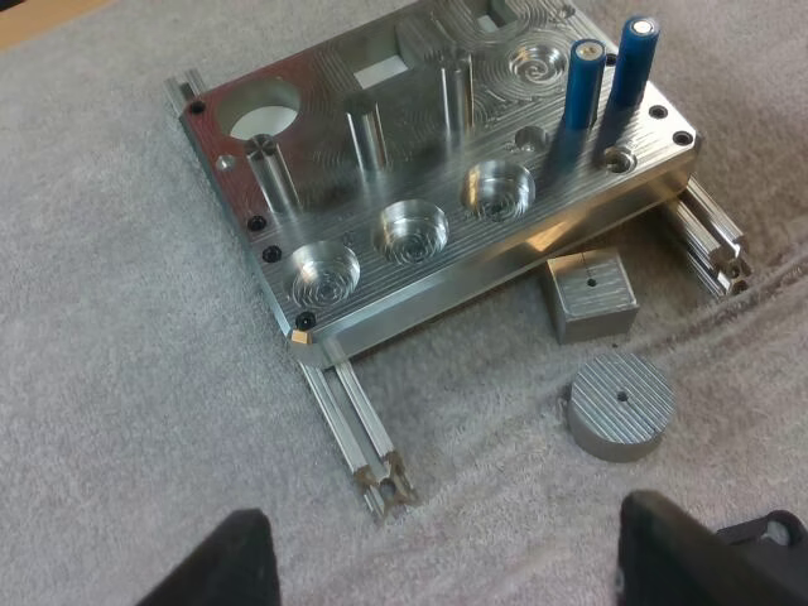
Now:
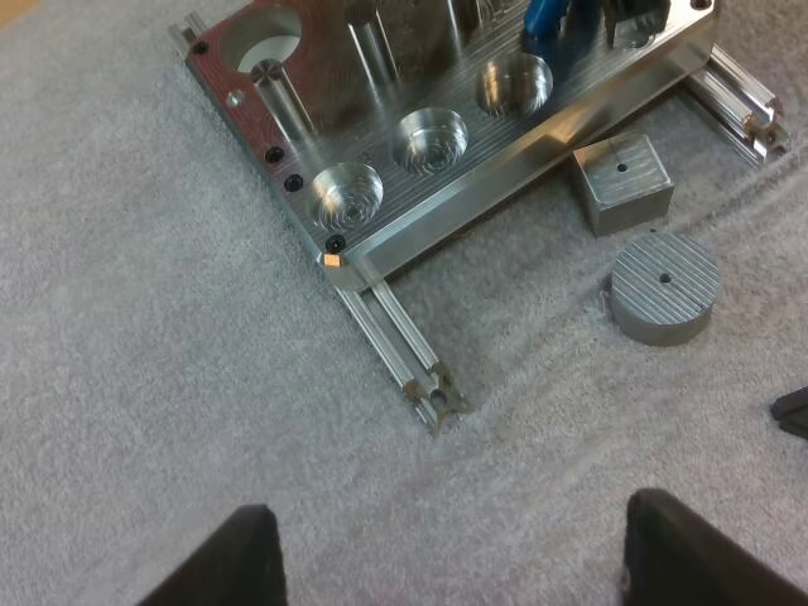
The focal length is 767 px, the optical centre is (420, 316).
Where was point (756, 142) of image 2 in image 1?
[721, 274]
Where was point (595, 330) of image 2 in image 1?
[549, 436]
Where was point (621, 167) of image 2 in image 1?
[591, 282]
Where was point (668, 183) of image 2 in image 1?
[634, 304]
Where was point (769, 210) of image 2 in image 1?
[726, 341]
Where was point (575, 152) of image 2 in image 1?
[549, 260]
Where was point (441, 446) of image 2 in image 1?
[384, 537]
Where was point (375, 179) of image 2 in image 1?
[353, 262]
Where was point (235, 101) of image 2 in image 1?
[224, 165]
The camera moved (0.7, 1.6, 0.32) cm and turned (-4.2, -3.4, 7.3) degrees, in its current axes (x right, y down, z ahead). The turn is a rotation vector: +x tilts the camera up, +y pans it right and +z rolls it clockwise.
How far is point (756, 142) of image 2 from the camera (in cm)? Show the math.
Same point in image 1: (721, 274)
Lens distortion: small
Corrected for the turn = (721, 274) rotated by (4.2, 3.4, -7.3) degrees = (766, 173)
Shift in y = 173 − 142 = 31 px
Pixels from centre = 173 − 316 = -143 px
Depth = (focal length × move down − pixels from centre × move ahead) / shift = (767 × 1.6 − (-143) × 0.32) / 31 = (1227.2 − (-45.76)) / 31 = 1272.96 / 31 = 41.1 cm
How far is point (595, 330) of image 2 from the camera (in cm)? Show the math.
Same point in image 1: (549, 436)
Lens distortion: small
Corrected for the turn = (549, 436) rotated by (4.2, 3.4, -7.3) degrees = (606, 360)
Shift in y = 360 − 330 = 30 px
Pixels from centre = 360 − 316 = 44 px
Depth = (focal length × move down − pixels from centre × move ahead) / shift = (767 × 1.6 − 44 × 0.32) / 30 = (1227.2 − 14.08) / 30 = 1213.12 / 30 = 40.4 cm
